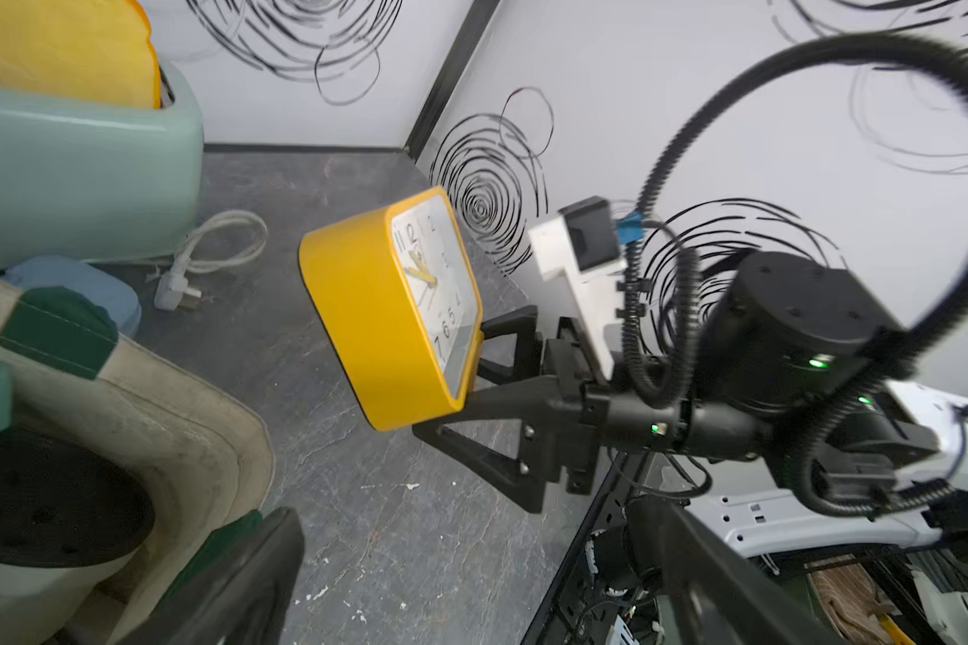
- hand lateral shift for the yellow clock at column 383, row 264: Left by 4.2 cm.
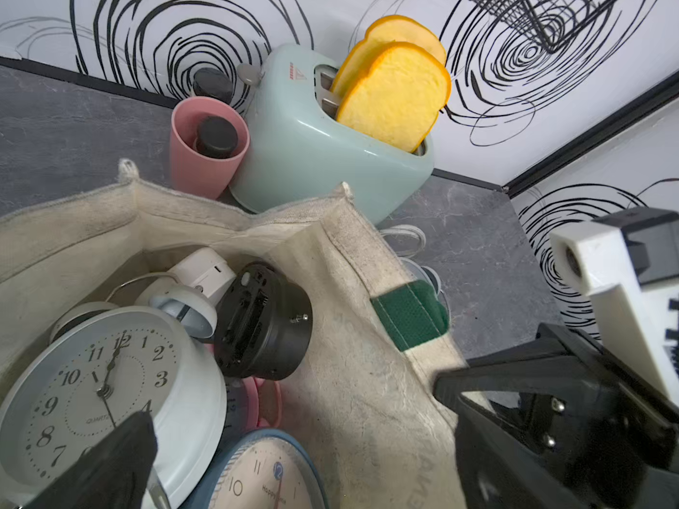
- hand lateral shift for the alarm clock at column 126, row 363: Left by 11.2 cm.
